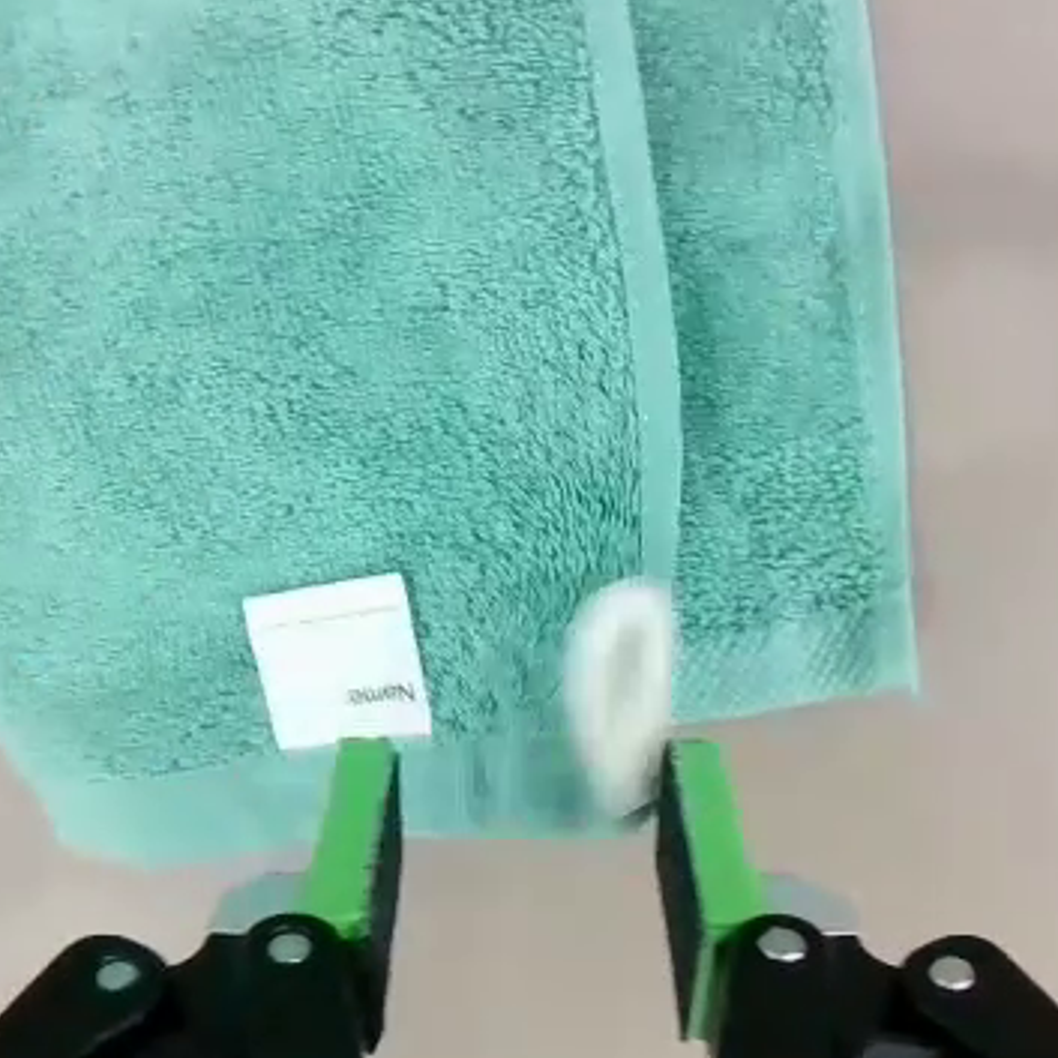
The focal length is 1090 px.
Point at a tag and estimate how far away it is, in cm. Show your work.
Location: (340, 657)
Edges: (262, 682), (419, 652)
Span in the image = √((419 - 262)² + (682 - 652)²) = 160 px
True span ≈ 3.3 cm
Distance = focal length × true span / span in the image = 1090 × 3.3 / 160 = 22.5 cm
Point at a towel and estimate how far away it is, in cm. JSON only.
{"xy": [262, 244], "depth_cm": 18.3}
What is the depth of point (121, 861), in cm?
24.0
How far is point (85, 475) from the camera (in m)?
0.199
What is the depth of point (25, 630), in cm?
21.4
